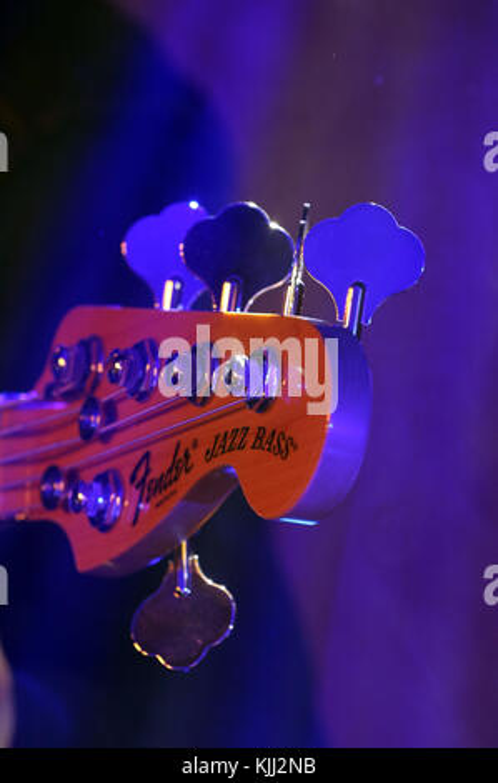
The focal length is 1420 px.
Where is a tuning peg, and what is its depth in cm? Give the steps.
Position in the image: (184, 615)
Endpoints: (162, 663), (197, 557)
Size in pixels = √((197 − 162)² + (663 − 557)²) = 112 px
Physical size ≈ 3.8 cm
Distance = focal length × physical size / size in pixels = 1420 × 3.8 / 112 = 48.2 cm
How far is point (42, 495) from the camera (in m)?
0.521
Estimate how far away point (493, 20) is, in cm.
54.1
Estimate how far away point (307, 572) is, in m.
0.575
